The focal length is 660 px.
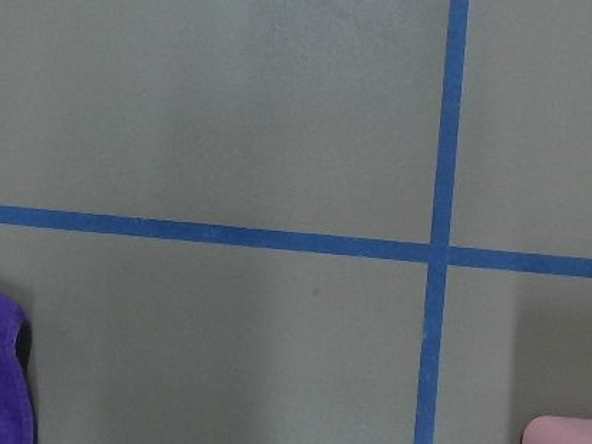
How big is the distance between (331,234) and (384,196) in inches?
1.36

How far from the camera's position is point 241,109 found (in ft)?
1.170

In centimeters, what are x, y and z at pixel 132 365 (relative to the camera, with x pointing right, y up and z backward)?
(-8.7, -7.7, -35.1)

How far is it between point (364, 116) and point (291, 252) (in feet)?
0.272

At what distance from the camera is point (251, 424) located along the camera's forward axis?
1.144ft

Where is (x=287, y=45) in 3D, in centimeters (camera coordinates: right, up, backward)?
(-0.5, 9.6, -35.8)

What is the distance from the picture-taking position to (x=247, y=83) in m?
0.357

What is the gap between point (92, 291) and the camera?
353 mm

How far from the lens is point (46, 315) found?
353mm

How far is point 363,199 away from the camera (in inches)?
13.92

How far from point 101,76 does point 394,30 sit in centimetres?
16.2

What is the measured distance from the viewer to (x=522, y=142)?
354 millimetres

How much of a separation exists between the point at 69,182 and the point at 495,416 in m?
0.257

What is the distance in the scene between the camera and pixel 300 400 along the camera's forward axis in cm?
34.9

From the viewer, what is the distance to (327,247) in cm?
35.3

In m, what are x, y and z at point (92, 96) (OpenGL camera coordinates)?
(-0.111, 0.069, -0.358)

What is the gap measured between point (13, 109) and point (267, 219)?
5.98 inches

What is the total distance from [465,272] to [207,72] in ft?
0.573
